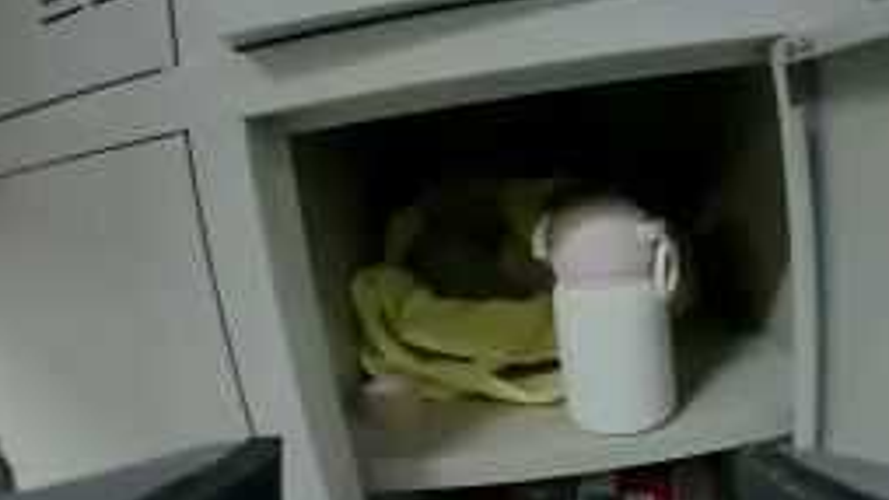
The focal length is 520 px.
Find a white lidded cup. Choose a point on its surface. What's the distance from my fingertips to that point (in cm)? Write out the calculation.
Where the fingertips would meet: at (473, 437), depth ≈ 10.7 cm
White lidded cup: at (614, 323), depth ≈ 28.9 cm
Ahead = object depth - fingertip depth = 28.9 - 10.7 = 18.2 cm
Right of the fingertips ≈ 6.8 cm
Down from the fingertips ≈ 2.2 cm
Straight-line distance = √(ahead² + right² + down²) = √(18.2² + 6.8² + 2.2²) = 19.6 cm
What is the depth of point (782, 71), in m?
0.213
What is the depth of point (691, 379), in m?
0.341
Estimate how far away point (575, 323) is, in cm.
29.9
